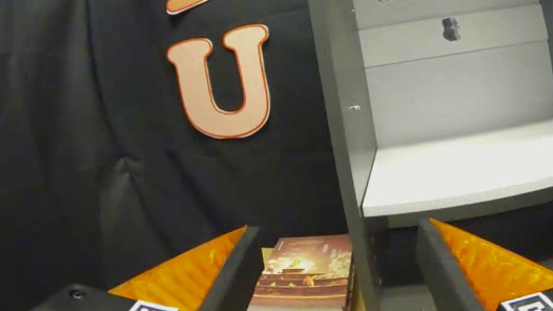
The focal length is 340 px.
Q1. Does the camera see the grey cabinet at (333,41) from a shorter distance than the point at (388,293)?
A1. yes

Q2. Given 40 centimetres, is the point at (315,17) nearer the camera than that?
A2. yes

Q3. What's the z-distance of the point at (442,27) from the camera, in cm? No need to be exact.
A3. 49 centimetres

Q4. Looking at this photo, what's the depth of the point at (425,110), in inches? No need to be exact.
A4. 21 inches

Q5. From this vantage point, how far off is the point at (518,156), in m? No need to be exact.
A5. 0.34 metres

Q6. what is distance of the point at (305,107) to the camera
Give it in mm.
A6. 774 millimetres

